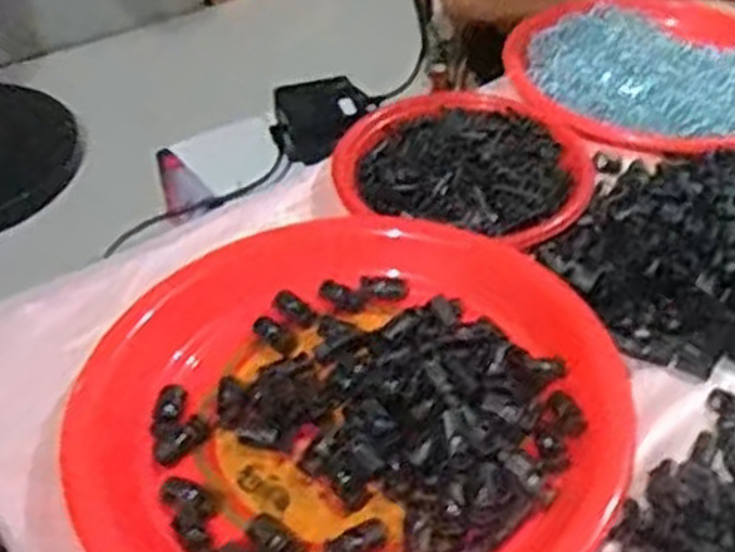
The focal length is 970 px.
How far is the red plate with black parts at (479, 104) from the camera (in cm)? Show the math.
Endpoints: (340, 139), (594, 191)
Physical size ≈ 17.1 cm
Size in pixels = √((594 − 340)² + (191 − 139)²) = 259 px
Distance = focal length × physical size ÷ size in pixels = 970 × 17.1 ÷ 259 = 64.0 cm
